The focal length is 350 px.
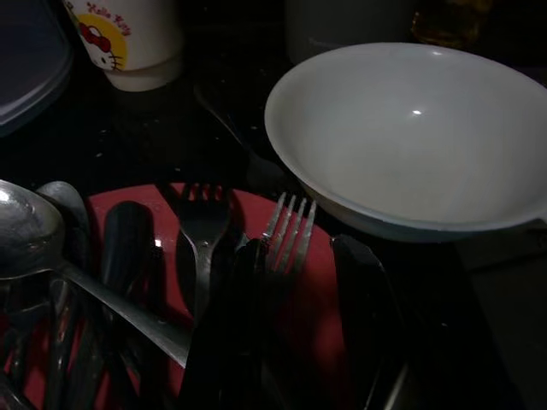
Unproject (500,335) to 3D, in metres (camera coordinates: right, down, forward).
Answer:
(0.108, 0.065, 0.168)

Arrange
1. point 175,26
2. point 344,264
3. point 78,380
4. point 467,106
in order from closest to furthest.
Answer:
point 344,264
point 78,380
point 467,106
point 175,26

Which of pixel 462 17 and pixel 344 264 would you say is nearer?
pixel 344 264

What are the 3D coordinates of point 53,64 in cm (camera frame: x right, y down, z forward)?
(-19.1, -11.7, 30.7)

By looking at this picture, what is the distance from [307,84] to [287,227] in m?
0.102

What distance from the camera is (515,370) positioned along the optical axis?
158 millimetres

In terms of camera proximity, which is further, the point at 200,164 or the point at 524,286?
the point at 200,164

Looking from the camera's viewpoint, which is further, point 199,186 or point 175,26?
point 175,26

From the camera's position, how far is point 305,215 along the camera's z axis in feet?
0.621

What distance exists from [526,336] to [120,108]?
31.4 cm

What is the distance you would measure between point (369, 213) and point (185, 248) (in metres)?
0.083

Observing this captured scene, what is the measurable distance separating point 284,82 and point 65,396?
0.186 m

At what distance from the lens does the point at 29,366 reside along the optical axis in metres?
0.143

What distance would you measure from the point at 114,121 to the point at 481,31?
0.364 meters

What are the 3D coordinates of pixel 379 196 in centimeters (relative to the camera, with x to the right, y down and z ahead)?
(6.3, -0.2, 21.5)

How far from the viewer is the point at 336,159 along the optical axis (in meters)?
0.232

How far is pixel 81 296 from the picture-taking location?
150 mm

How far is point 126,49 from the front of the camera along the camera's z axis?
10.97 inches

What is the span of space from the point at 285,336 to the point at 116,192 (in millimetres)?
122

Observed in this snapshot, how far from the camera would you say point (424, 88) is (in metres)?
0.237

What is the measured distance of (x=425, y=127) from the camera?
0.781ft

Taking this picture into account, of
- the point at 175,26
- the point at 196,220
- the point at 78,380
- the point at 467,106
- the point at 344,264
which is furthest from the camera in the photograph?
the point at 175,26

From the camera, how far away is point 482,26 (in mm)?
352
